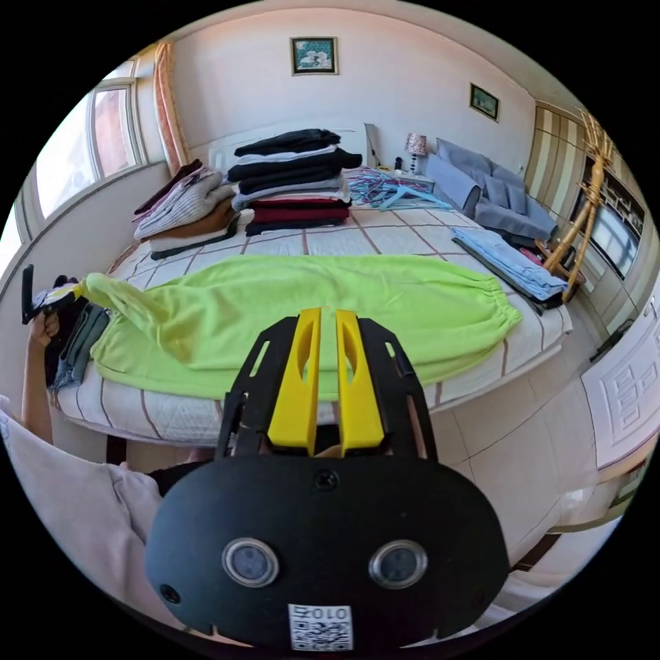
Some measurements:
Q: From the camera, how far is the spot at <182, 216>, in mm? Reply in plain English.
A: The spot at <182, 216> sits 485 mm from the camera.
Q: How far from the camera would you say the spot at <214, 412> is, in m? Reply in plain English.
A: In this image, the depth of the spot at <214, 412> is roughly 0.292 m.
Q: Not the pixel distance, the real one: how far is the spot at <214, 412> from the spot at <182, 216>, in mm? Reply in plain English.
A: distance from the spot at <214, 412> to the spot at <182, 216> is roughly 680 mm
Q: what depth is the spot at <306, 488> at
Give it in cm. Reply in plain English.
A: Seen from the camera, the spot at <306, 488> lies at a depth of 4.2 cm.
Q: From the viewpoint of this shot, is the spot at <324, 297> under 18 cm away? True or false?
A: false
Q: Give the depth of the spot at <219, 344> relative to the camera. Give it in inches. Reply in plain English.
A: The depth of the spot at <219, 344> is 13.1 in.
